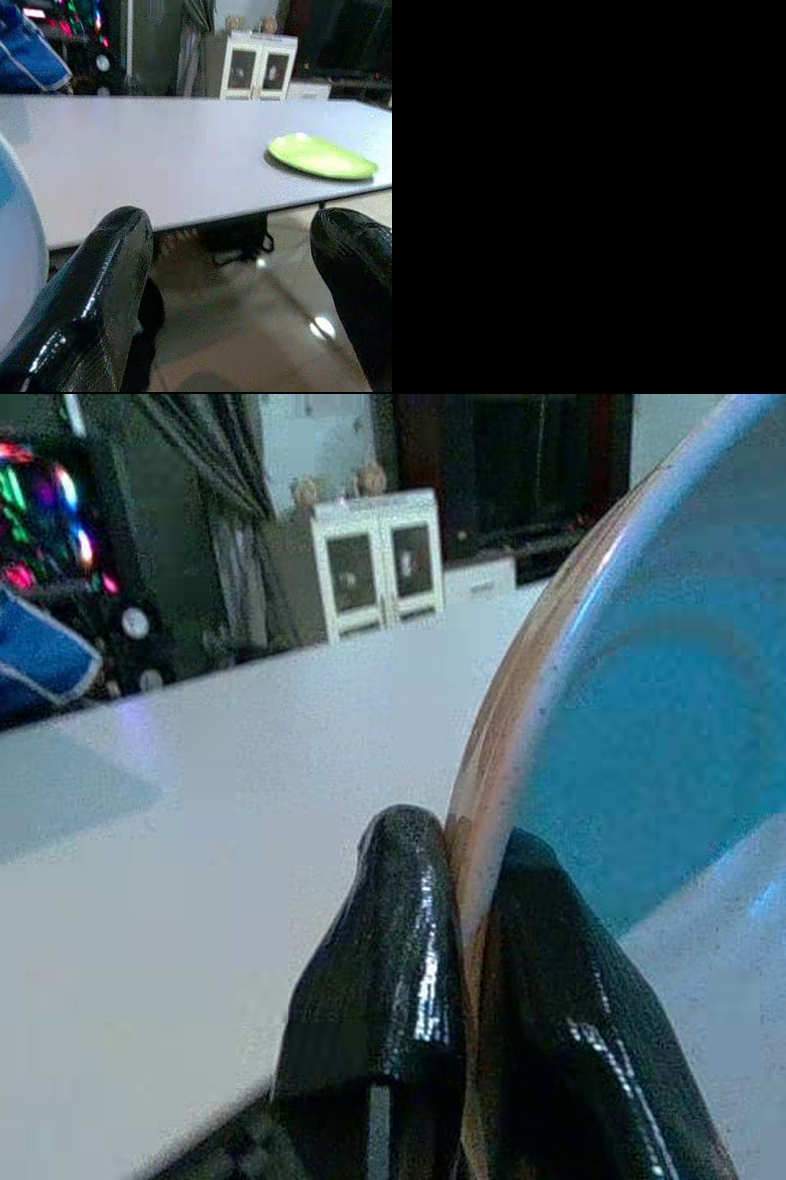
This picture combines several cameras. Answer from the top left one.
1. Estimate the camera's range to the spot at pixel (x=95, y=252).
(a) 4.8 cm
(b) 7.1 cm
(b) 7.1 cm
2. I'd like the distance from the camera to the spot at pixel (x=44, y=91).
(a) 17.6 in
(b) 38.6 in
(b) 38.6 in
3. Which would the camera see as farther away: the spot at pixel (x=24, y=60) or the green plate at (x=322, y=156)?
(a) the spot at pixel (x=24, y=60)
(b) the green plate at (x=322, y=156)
(a) the spot at pixel (x=24, y=60)
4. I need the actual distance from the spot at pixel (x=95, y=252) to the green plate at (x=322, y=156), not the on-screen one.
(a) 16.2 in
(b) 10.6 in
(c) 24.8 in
(c) 24.8 in
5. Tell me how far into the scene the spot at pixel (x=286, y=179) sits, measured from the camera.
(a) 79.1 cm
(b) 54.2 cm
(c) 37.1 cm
(b) 54.2 cm
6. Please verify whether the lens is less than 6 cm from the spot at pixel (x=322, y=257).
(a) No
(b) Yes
(a) No
